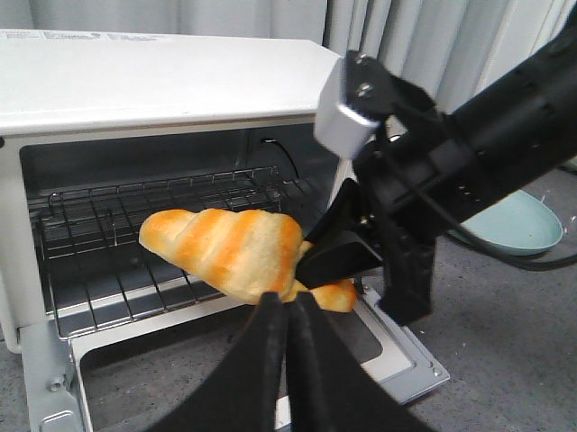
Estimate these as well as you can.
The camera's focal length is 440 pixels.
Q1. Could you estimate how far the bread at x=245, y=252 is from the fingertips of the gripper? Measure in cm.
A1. 16.4 centimeters, roughly.

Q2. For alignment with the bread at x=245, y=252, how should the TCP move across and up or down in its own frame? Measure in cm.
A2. It's 2.5 centimeters to the left and 5.8 centimeters down.

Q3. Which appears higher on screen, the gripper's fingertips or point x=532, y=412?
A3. The gripper's fingertips are higher in the image.

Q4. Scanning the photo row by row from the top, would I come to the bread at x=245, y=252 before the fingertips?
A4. Yes.

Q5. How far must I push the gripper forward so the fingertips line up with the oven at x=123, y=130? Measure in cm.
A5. Approx. 17.9 centimeters.

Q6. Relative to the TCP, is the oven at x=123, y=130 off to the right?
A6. No

